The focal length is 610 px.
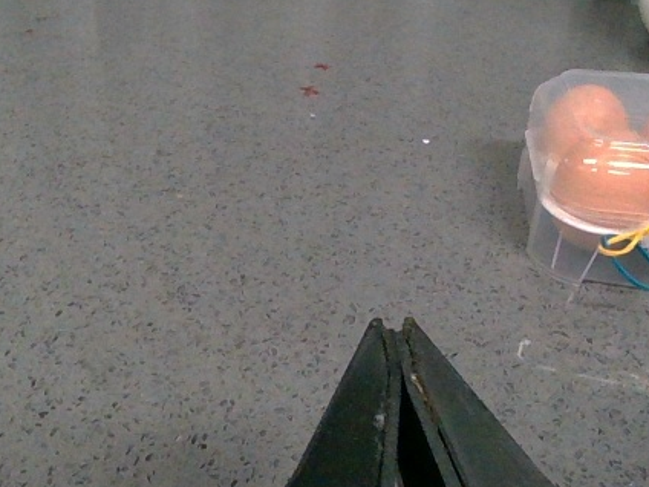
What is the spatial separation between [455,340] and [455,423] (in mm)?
170

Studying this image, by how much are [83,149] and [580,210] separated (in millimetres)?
263

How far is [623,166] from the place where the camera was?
0.812ft

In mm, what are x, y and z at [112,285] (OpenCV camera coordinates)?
(-88, 17, 255)

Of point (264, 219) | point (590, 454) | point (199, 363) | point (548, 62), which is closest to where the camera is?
point (590, 454)

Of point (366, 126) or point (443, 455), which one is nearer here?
point (443, 455)

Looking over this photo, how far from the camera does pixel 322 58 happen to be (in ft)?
1.57

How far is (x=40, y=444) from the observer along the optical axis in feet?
0.64

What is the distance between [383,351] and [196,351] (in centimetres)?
15.2

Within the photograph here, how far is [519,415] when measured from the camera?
0.701 feet

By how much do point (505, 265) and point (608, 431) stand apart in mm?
88

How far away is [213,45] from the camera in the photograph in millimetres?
490

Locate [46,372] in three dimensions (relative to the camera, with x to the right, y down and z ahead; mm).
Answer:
(-98, 46, 218)

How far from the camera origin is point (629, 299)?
0.27 metres

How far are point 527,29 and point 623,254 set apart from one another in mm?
390

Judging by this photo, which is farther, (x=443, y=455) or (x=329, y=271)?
(x=329, y=271)

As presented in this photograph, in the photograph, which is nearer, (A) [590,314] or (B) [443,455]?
(B) [443,455]

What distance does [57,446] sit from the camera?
196mm

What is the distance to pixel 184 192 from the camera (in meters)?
0.31

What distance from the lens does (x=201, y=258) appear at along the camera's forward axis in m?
0.27

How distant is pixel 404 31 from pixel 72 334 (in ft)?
1.40

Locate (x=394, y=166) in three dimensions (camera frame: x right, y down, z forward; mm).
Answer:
(40, -44, 346)

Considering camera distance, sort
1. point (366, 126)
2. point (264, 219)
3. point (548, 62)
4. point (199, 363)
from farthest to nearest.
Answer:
point (548, 62), point (366, 126), point (264, 219), point (199, 363)
